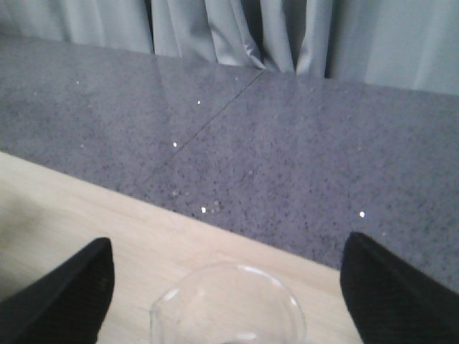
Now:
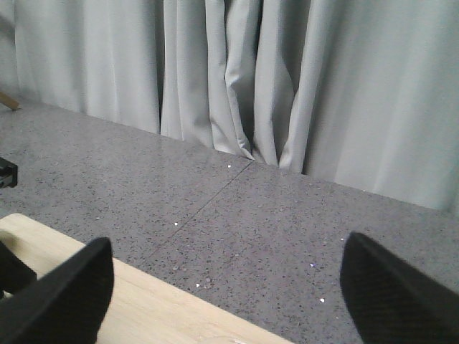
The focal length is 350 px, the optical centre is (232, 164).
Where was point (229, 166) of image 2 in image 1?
[236, 79]
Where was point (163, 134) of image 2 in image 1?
[157, 53]
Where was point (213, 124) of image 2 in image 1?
[213, 31]
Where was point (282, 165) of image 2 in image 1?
[300, 70]
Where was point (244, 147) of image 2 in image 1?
[252, 54]
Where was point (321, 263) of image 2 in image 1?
[357, 172]
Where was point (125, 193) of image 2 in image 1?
[114, 117]
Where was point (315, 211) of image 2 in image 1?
[345, 115]
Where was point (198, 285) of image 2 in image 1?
[204, 209]
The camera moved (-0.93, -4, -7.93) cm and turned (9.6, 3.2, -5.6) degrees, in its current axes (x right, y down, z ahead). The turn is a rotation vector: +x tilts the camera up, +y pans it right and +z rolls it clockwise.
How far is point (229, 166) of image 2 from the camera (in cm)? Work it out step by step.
Match in image 1: (236, 79)
Lens distortion: small
Without the rotation = (236, 79) rotated by (-9.6, -3.2, 5.6) degrees = (222, 139)
Parallax in y = 139 - 166 = -27 px
Pixels from centre = 139 - 164 = -25 px
Depth = (focal length * move down - pixels from centre * move ahead) / parallax = (350 * (-4) - (-25) * (-7.93)) / (-27) = (-1400 - 198.25) / (-27) = -1598.25 / (-27) = 59.2 cm
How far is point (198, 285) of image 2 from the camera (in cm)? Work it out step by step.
Match in image 1: (204, 209)
Lens distortion: small
Without the rotation = (204, 209) rotated by (-9.6, -3.2, 5.6) degrees = (175, 267)
Parallax in x = 175 - 198 = -23 px
Pixels from centre = 175 - 232 = -57 px
Depth = (focal length * move right - pixels from centre * move ahead) / parallax = (350 * (-0.93) - (-57) * (-7.93)) / (-23) = (-325.5 - 452.01) / (-23) = -777.51 / (-23) = 33.8 cm
